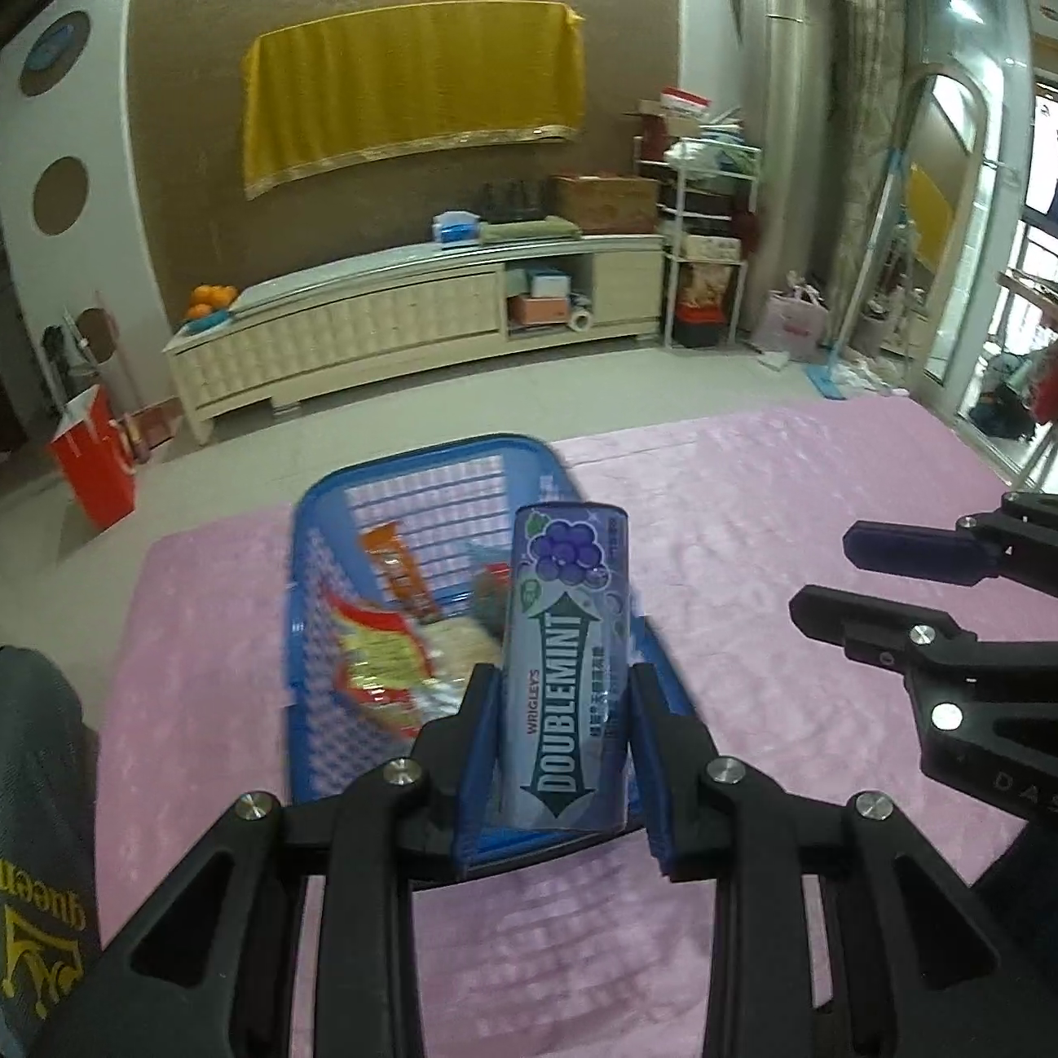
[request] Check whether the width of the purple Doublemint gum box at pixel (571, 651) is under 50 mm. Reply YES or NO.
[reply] YES
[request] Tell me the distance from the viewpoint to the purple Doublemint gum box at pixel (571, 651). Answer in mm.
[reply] It's roughly 103 mm from the lens.
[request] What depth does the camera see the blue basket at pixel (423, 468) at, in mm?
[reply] Somewhere near 317 mm.
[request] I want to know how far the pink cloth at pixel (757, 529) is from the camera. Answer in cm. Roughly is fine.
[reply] 43 cm.
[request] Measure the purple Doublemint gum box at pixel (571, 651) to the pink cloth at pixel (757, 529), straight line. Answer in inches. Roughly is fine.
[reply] approx 15 in
